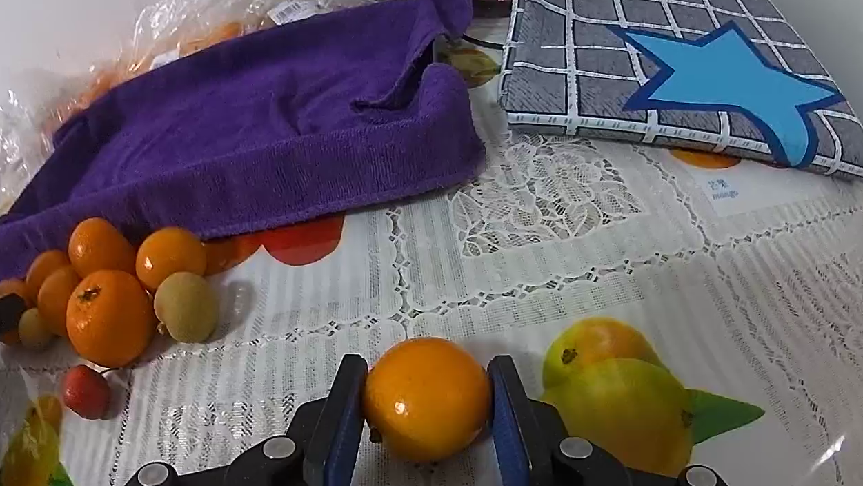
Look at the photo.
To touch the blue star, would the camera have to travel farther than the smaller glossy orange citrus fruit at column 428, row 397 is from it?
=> yes
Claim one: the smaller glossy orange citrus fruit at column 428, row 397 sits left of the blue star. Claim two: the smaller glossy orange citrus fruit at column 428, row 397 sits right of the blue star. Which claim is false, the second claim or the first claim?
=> the second claim
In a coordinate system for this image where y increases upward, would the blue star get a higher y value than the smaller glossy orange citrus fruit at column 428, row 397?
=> yes
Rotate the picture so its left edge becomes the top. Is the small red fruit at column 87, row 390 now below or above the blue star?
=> above
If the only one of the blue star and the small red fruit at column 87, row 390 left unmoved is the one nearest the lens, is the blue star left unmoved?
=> no
